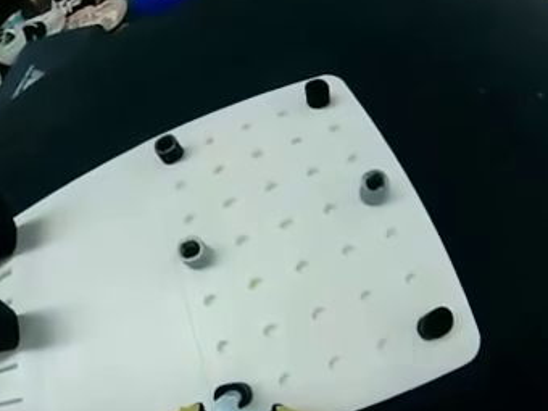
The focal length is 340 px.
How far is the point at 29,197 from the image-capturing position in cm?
19.3

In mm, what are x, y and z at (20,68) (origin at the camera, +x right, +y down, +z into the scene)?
(-507, -326, 530)

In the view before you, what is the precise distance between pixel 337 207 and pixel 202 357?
0.084 metres

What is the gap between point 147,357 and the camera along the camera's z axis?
0.125 m

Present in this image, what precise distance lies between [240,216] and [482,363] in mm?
123

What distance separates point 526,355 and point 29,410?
0.801 feet

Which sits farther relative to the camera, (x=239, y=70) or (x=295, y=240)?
(x=239, y=70)

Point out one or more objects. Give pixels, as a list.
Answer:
- black peg (232, 394)

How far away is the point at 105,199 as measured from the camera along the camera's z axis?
0.547 ft

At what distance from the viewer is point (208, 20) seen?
0.247 meters

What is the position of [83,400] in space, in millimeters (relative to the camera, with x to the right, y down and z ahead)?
(-88, 86, 118)

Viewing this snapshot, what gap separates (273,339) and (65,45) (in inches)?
27.84

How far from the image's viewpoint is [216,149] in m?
0.168

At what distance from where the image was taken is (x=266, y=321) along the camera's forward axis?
4.94 inches

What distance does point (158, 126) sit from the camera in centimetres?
19.5

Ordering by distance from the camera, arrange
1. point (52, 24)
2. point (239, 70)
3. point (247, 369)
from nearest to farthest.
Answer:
1. point (247, 369)
2. point (239, 70)
3. point (52, 24)

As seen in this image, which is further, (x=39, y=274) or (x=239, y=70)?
(x=239, y=70)

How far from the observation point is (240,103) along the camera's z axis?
0.181 m
